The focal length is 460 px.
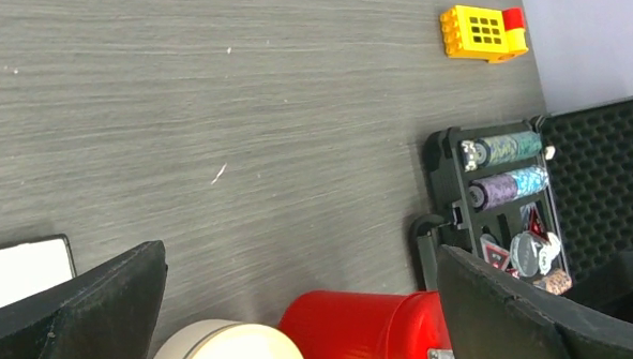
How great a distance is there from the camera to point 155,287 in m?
0.139

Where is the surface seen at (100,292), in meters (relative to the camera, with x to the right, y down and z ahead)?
(-0.048, 0.025, 0.101)

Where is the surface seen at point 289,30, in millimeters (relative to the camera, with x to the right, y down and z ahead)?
(-29, -160, 504)

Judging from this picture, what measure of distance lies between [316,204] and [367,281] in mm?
109

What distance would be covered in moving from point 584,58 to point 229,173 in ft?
2.298

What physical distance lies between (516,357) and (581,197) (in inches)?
28.05

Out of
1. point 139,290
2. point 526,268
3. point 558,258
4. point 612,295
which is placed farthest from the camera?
point 558,258

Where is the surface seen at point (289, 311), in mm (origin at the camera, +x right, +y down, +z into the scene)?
(-26, 127, 441)

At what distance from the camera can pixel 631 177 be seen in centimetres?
69.7

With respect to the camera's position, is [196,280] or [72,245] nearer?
[72,245]

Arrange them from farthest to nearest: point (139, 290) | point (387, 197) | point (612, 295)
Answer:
point (387, 197)
point (612, 295)
point (139, 290)

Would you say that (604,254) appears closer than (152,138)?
No

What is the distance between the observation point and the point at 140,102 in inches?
15.39

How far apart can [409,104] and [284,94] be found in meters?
0.198

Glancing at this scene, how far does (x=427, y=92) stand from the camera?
0.637 m

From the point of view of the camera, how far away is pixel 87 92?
365 mm

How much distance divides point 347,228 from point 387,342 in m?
0.195

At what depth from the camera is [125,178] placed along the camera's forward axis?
37.3cm

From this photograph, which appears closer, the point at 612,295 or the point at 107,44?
the point at 612,295

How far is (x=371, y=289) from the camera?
52.0 cm

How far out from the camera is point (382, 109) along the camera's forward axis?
577 millimetres

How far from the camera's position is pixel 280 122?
477 millimetres

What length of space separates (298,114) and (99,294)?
40.5 centimetres
